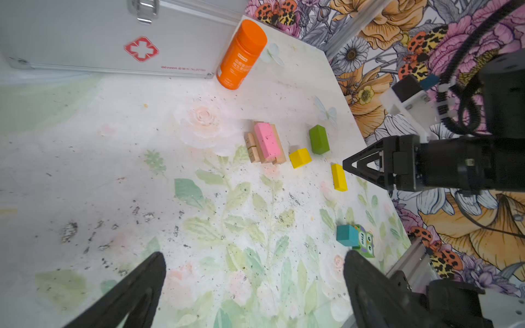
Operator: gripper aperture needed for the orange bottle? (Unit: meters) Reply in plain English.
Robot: Best guess: 0.050 meters.
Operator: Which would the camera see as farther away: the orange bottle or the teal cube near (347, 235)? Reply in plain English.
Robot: The teal cube, I'd say.
